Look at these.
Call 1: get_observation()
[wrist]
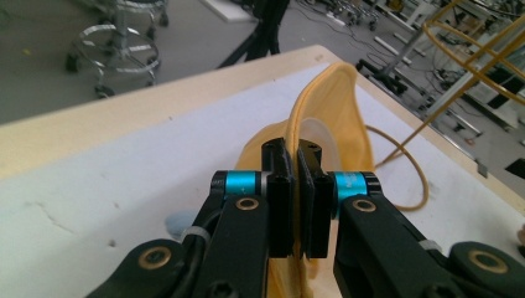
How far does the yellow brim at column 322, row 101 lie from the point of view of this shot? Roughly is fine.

0.2 m.

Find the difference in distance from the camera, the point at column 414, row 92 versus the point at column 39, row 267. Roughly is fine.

2.2 m.

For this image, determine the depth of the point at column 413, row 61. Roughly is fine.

3.0 m.

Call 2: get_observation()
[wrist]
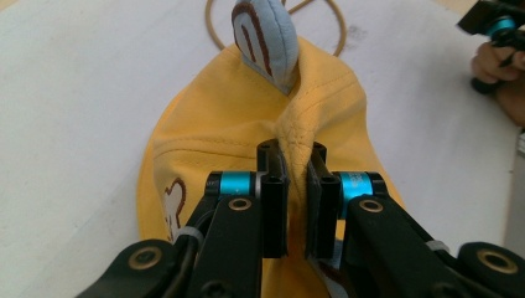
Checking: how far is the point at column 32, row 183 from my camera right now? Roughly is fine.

0.2 m.

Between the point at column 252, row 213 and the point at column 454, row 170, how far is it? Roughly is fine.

0.3 m.

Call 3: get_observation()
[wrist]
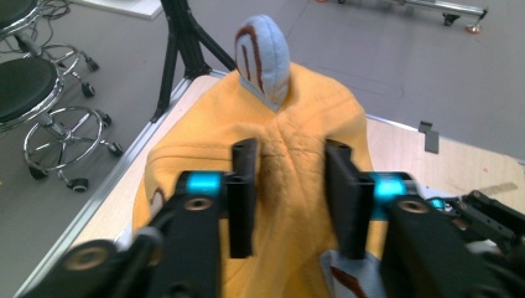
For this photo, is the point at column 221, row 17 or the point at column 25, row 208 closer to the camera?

The point at column 25, row 208.

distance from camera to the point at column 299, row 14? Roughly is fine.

1.7 m.

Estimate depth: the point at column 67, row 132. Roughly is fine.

1.1 m.

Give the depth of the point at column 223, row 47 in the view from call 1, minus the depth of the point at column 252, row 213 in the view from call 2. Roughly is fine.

1.6 m.

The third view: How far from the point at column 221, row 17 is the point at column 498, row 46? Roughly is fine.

1.6 m.

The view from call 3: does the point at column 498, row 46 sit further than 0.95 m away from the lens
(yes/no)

Yes.

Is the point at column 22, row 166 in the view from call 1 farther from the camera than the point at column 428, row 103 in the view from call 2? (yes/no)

No.

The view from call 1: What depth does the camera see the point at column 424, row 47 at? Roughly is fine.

3.4 m.

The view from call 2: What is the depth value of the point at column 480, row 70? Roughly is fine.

0.3 m.

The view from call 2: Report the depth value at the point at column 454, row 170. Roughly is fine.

0.3 m.

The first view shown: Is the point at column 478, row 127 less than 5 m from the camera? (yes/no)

Yes.

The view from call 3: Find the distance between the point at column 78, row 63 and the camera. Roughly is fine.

1.5 m.

